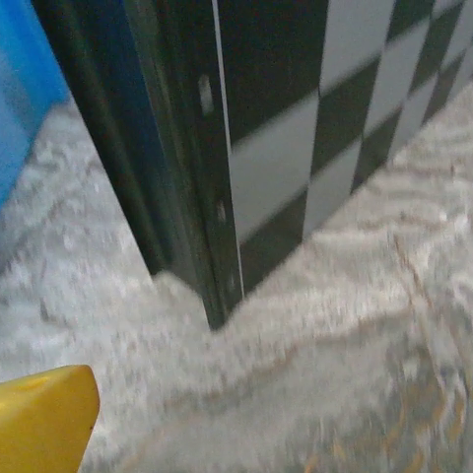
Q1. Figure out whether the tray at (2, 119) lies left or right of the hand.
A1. left

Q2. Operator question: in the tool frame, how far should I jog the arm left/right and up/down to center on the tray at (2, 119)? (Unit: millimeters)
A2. 143 mm to the left; 43 mm up

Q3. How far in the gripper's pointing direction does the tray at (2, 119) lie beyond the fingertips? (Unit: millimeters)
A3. approximately 131 mm

